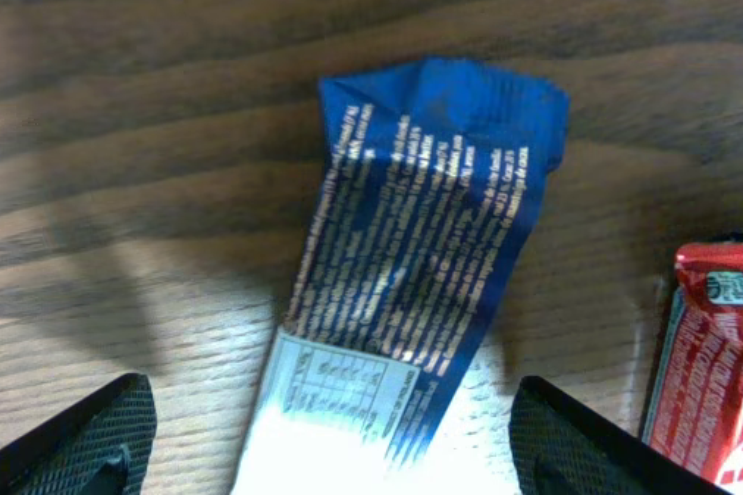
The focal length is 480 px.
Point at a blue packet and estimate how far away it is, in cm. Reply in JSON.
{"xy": [447, 127], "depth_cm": 7.3}
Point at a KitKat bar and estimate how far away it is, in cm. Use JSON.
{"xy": [721, 412], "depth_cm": 8.3}
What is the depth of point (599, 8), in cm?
7.4
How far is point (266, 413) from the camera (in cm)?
8.5
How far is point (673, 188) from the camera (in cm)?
8.4
